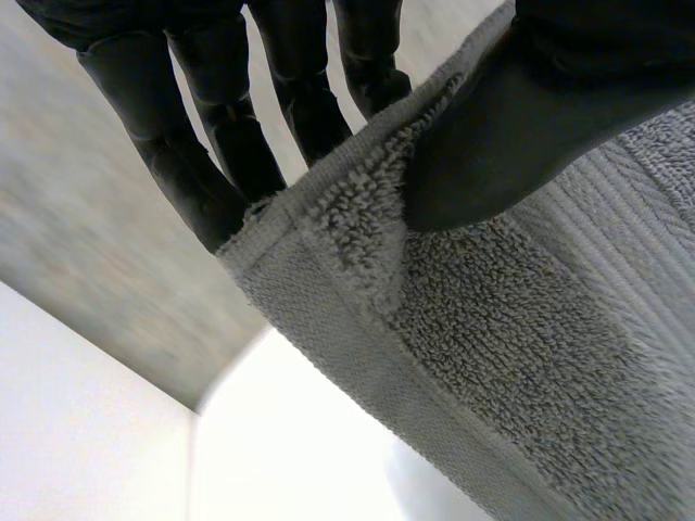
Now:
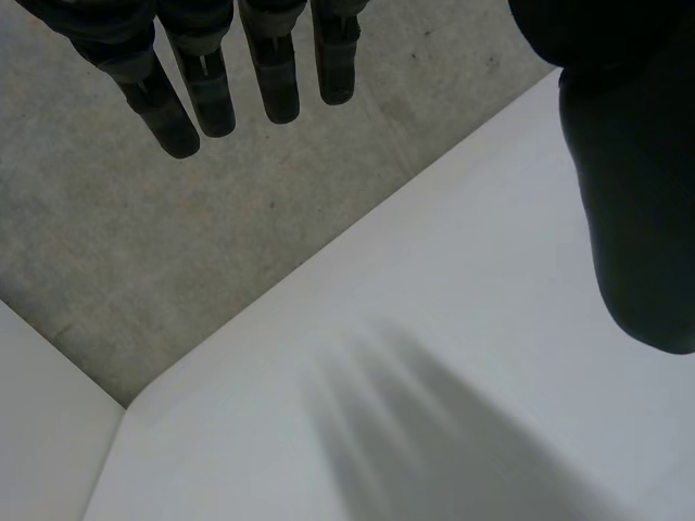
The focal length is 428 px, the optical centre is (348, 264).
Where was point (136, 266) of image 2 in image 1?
[186, 277]
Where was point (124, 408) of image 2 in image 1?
[192, 411]
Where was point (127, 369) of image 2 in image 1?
[192, 376]
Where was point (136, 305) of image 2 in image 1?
[191, 314]
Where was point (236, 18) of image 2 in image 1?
[247, 26]
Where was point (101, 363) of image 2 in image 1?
[167, 373]
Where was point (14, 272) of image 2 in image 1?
[77, 300]
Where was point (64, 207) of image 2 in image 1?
[113, 232]
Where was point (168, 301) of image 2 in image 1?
[221, 306]
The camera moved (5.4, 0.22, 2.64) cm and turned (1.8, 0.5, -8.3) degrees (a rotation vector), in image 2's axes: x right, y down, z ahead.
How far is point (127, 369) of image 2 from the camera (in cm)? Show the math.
Match in image 1: (192, 376)
Lens distortion: small
With the camera's turn undone = (192, 376) rotated by (-1.8, -0.5, 8.3) degrees = (171, 367)
Parallax in x = 171 - 127 = 44 px
Pixels from centre = 171 - 348 = -177 px
Depth = (focal length * move right - pixels from centre * move ahead) / parallax = (428 * 5.4 - (-177) * 2.64) / 44 = (2311.2 - (-467.28)) / 44 = 2778.48 / 44 = 63.1 cm
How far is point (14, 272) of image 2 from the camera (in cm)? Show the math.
Match in image 1: (77, 300)
Lens distortion: small
With the camera's turn undone = (77, 300) rotated by (-1.8, -0.5, 8.3) degrees = (68, 274)
Parallax in x = 68 - 14 = 54 px
Pixels from centre = 68 - 348 = -280 px
Depth = (focal length * move right - pixels from centre * move ahead) / parallax = (428 * 5.4 - (-280) * 2.64) / 54 = (2311.2 - (-739.2)) / 54 = 3050.4 / 54 = 56.5 cm
